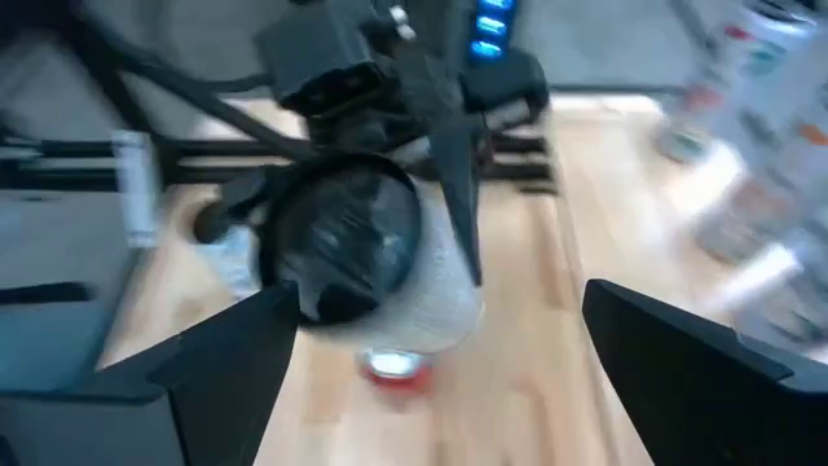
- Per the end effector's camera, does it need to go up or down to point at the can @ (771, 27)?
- Up.
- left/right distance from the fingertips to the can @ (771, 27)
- Right: 264mm.
